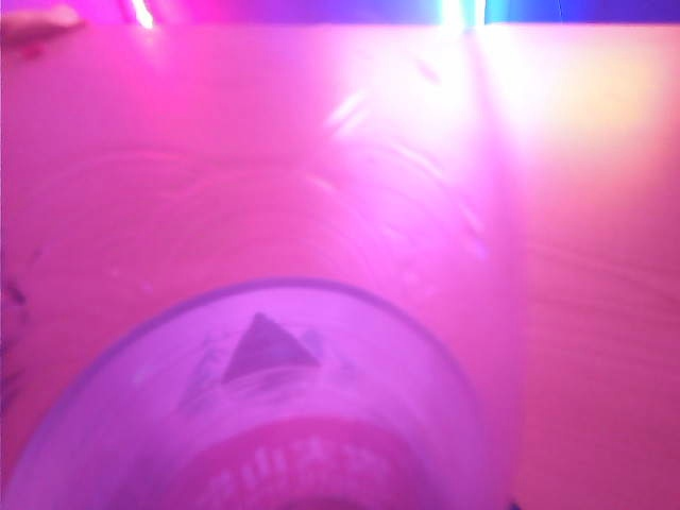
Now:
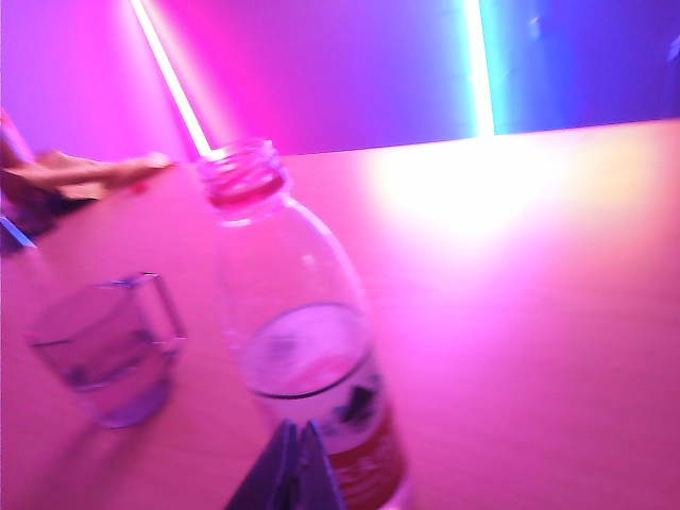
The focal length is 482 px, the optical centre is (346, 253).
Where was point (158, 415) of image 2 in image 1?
out of view
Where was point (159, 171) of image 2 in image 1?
[66, 35]
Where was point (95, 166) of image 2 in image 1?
out of view
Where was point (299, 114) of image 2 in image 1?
out of view
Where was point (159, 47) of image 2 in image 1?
out of view
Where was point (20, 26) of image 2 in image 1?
out of view
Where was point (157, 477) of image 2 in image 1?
out of view
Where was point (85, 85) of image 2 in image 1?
out of view
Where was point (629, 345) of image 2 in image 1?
out of view
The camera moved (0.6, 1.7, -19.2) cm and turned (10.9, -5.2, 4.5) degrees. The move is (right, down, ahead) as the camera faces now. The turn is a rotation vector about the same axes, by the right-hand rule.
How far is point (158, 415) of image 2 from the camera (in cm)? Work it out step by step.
Same point in image 1: out of view, so can't triangulate
Depth ≈ 40.8 cm
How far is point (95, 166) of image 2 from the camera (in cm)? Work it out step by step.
Same point in image 1: out of view, so can't triangulate
Depth ≈ 105.7 cm
